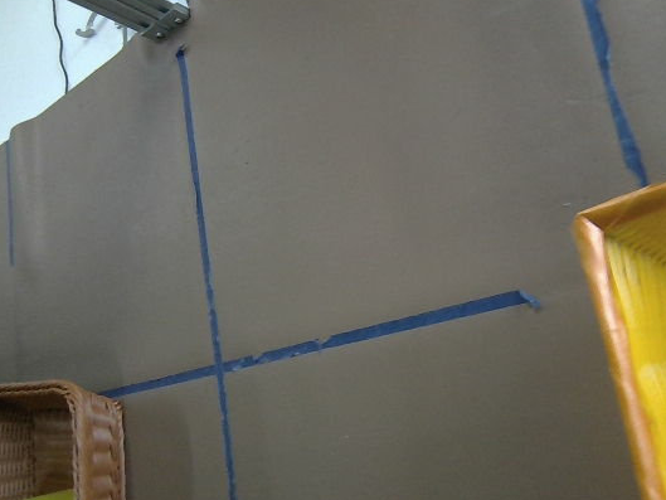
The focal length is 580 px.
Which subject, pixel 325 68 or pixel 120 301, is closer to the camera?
pixel 325 68

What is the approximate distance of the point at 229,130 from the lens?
1.923 feet

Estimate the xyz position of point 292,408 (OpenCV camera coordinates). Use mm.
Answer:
(-35, 137, 505)

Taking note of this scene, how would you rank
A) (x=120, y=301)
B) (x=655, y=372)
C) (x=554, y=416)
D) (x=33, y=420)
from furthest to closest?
(x=33, y=420) → (x=120, y=301) → (x=554, y=416) → (x=655, y=372)

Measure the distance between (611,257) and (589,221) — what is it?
23 mm

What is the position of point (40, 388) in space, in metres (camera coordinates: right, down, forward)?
(-0.311, 0.148, 0.634)

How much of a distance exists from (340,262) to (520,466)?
208 mm

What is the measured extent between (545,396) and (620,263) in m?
0.114

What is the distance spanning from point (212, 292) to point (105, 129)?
28.6cm

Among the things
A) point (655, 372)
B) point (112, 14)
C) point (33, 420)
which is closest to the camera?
point (655, 372)

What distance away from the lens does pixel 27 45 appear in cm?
110.0

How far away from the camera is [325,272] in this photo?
49.7cm

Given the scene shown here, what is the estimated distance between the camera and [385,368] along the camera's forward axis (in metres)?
0.451

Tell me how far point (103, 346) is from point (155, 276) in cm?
12.1

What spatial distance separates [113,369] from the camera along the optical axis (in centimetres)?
67.0

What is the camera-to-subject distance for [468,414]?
0.406 m

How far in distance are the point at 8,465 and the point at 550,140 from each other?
28.68 inches

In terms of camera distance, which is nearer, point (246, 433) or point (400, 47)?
point (400, 47)

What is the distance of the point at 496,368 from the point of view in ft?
1.301

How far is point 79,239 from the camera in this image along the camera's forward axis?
0.737 meters

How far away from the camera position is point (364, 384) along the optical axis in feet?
1.517

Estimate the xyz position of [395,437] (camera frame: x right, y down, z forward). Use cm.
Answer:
(4.8, 14.3, 44.0)

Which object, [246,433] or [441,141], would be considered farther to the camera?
[246,433]
